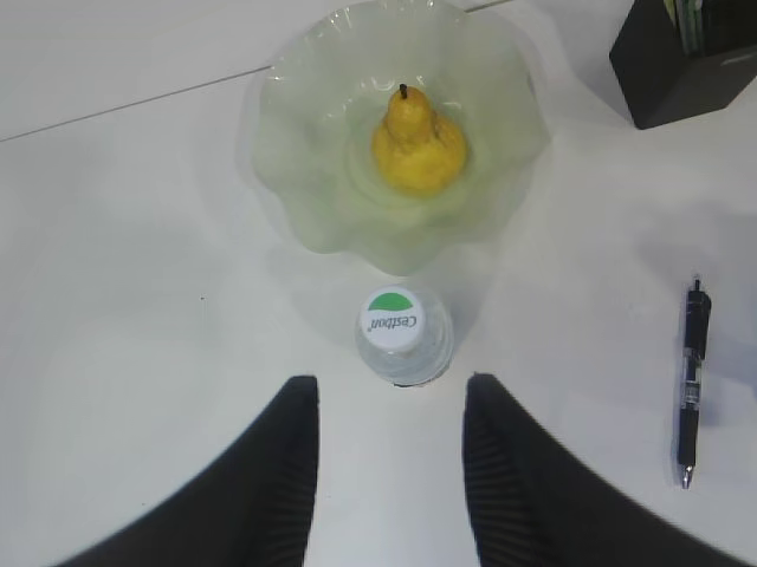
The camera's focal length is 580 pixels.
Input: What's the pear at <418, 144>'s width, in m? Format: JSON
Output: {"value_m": 0.073}
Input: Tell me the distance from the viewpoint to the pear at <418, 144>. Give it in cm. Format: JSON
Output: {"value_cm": 41.4}
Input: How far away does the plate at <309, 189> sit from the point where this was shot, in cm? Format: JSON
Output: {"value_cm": 45.7}
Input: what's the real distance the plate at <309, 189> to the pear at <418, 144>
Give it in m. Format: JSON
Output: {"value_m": 0.097}
